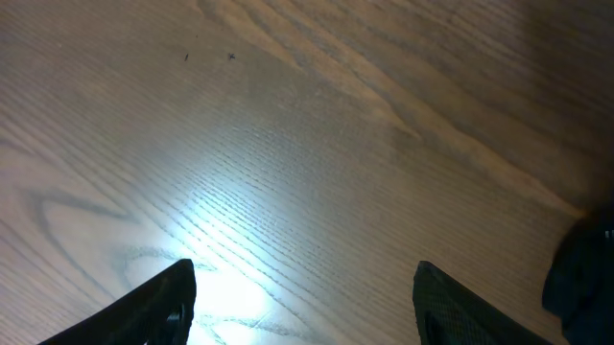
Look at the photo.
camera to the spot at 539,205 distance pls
Depth: 22.8 centimetres.

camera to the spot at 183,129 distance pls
Depth: 25.8 centimetres.

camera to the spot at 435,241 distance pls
Depth: 24.0 centimetres.

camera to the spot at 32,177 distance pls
Depth: 27.9 centimetres.

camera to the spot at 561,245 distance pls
Depth: 22.8 centimetres.

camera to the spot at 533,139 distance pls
Depth: 22.5 centimetres.

